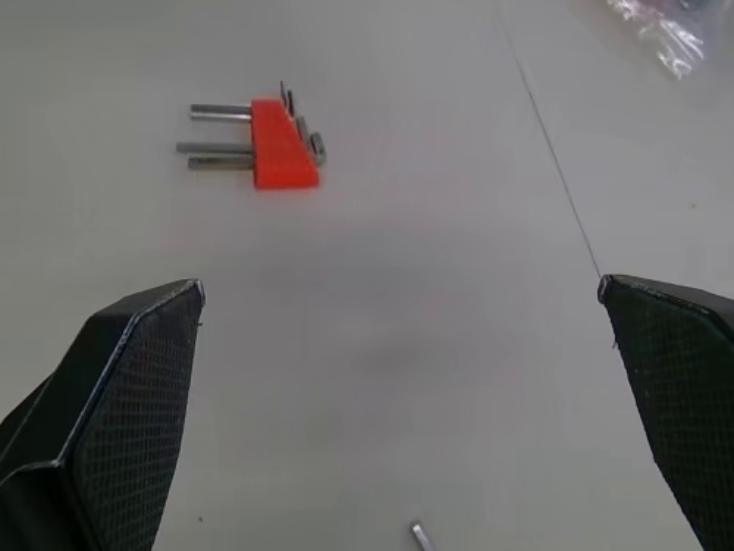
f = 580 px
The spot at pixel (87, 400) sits 6 cm from the camera.
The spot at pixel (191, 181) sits 26 cm from the camera.
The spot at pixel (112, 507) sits 6 cm from the camera.
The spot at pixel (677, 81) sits 50 cm from the camera.
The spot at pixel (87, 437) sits 6 cm from the camera.
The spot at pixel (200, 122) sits 27 cm from the camera.
